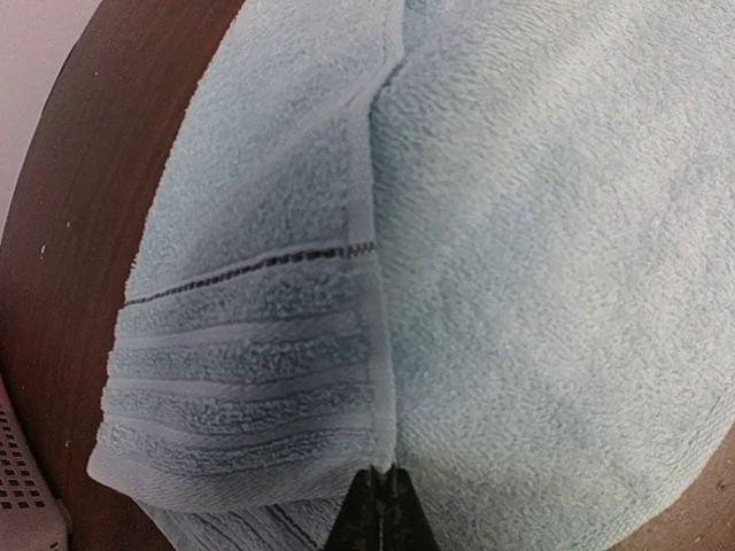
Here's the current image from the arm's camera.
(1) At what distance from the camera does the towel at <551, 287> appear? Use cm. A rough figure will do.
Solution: The depth is 8 centimeters.
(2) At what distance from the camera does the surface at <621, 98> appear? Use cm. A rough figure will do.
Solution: The depth is 8 centimeters.
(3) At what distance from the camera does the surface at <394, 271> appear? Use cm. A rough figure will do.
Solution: The depth is 10 centimeters.
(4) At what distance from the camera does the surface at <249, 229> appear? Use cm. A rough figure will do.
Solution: The depth is 12 centimeters.
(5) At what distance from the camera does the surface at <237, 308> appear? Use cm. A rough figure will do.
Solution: The depth is 11 centimeters.
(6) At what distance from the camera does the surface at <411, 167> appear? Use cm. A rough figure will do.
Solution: The depth is 10 centimeters.
